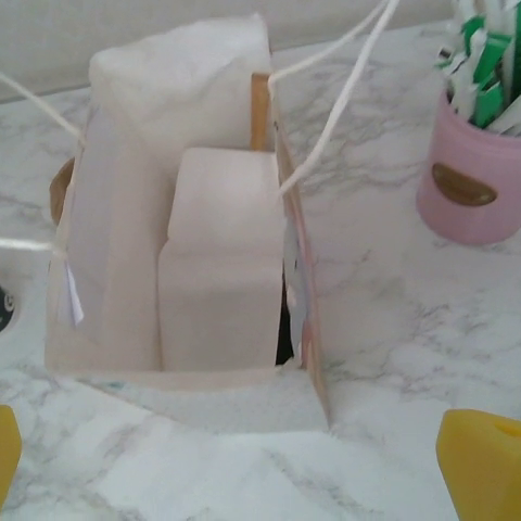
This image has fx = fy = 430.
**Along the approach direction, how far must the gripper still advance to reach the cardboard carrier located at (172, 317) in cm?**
Around 20.4 cm to go.

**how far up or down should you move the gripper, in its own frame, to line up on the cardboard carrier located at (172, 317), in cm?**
Go 9.8 cm down.

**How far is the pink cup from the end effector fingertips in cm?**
34.0 cm.

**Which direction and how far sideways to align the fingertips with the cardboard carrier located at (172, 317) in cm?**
4.3 cm to the left or so.

